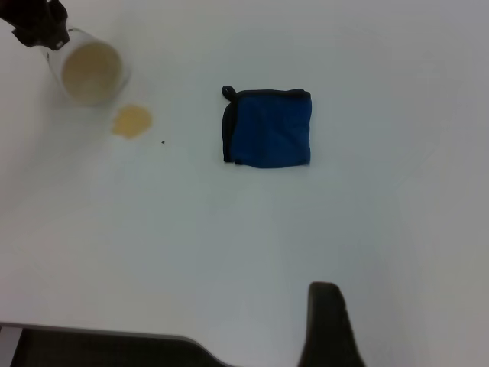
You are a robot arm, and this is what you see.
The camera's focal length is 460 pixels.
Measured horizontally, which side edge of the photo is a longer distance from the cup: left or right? right
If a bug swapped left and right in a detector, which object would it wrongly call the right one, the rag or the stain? the stain
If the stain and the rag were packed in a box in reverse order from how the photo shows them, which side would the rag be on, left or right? left
